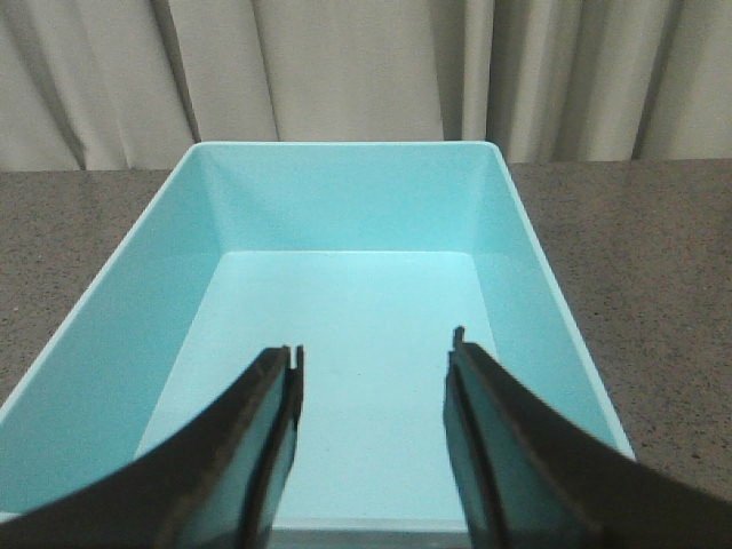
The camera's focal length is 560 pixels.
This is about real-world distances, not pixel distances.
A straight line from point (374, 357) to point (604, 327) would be 6.6 inches long.
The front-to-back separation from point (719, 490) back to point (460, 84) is 12.6 inches.
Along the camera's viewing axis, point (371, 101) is 23.8 inches out.
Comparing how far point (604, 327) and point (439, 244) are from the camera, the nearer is point (604, 327).
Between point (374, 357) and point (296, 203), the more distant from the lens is point (296, 203).
